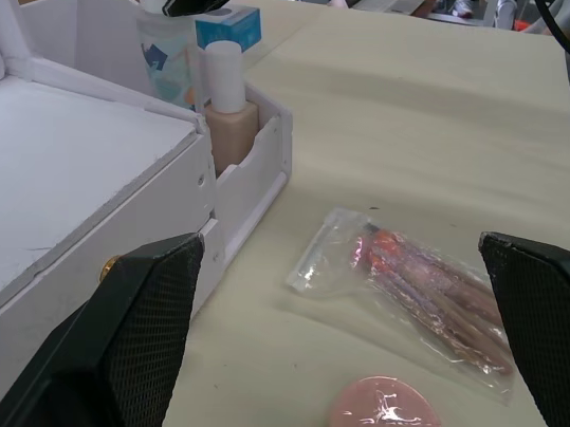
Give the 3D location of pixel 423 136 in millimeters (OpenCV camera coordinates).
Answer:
(140, -78, 411)

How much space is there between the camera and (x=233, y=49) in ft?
0.90

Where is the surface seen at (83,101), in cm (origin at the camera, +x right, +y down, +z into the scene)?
(-10.8, -6.0, 22.5)

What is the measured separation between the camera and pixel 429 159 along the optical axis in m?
0.38

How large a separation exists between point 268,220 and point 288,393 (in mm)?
141

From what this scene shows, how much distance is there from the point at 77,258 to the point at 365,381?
0.15 meters

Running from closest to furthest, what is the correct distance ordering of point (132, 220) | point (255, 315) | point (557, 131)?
point (132, 220)
point (255, 315)
point (557, 131)

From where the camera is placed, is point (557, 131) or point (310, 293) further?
point (557, 131)

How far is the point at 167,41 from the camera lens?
23.5 centimetres

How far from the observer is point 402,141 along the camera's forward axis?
0.41m

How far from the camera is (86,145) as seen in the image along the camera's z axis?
7.75 inches

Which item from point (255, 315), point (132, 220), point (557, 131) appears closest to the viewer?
point (132, 220)

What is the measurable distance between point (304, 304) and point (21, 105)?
0.20m

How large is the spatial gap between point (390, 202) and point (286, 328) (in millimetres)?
142

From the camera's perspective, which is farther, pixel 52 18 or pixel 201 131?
pixel 52 18

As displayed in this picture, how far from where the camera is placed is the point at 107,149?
19.4cm

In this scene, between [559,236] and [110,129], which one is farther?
[559,236]

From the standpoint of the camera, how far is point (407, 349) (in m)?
0.24

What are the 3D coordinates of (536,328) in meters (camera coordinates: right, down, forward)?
(0.048, 0.022, 0.077)

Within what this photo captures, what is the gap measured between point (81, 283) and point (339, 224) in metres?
0.20

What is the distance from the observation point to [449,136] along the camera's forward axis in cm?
41.0

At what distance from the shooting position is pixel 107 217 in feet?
0.55

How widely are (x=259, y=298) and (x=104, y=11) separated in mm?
245
